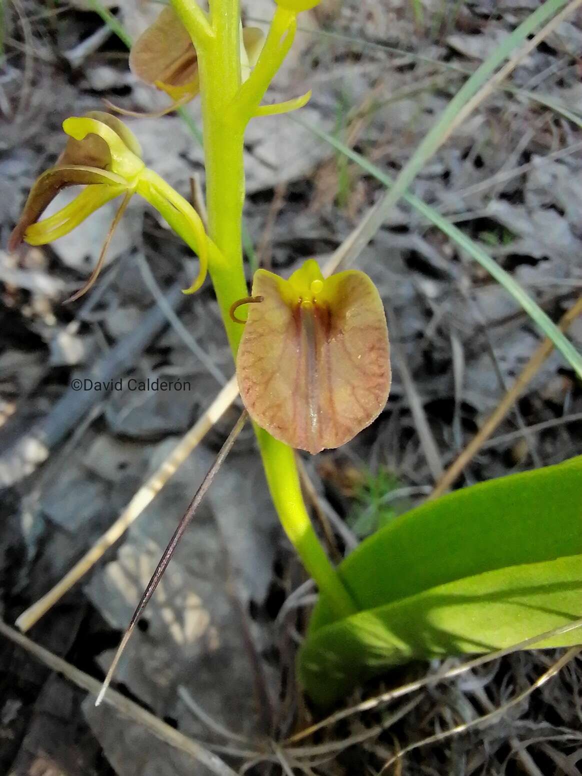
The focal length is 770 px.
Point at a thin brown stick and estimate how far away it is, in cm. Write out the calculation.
Location: (171, 547)
Endpoints: (95, 703), (244, 410)
Span in the image = sqrt((244 - 95)^2 + (703 - 410)^2) = 329 px
Physical span ≈ 2.5 cm
Depth = focal length * physical span / span in the image = 770 * 2.5 / 329 = 5.9 cm
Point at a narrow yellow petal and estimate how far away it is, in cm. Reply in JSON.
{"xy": [71, 214], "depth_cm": 6.0}
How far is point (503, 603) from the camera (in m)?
0.055
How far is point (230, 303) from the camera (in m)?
0.063
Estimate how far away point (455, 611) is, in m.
0.057
